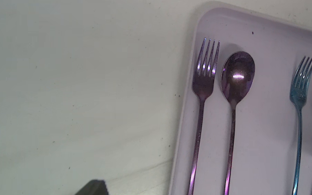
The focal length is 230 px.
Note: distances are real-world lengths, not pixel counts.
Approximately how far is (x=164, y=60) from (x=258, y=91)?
0.115 meters

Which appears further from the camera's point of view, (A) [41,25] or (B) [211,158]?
(B) [211,158]

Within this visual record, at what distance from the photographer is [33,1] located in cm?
23.0

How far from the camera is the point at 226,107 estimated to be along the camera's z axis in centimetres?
25.4

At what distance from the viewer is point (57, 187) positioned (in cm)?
24.0

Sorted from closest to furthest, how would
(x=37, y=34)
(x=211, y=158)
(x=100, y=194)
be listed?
(x=100, y=194) → (x=37, y=34) → (x=211, y=158)

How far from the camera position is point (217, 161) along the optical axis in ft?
0.838

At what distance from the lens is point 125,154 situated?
245 mm

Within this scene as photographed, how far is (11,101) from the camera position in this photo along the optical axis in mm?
232

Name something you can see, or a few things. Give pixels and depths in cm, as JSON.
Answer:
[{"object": "purple fork", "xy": [204, 81], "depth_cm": 24.2}, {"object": "blue fork", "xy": [299, 99], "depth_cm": 26.0}]

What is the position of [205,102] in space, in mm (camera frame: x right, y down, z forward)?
(56, 4, 251)

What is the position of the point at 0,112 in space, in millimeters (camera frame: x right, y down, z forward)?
(-130, 9, 232)

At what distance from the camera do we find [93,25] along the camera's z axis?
237mm

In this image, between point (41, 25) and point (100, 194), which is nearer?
point (100, 194)

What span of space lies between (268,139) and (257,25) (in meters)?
0.129

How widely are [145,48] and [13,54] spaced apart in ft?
0.384

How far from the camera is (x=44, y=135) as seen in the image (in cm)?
23.6

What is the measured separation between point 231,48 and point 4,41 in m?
0.223
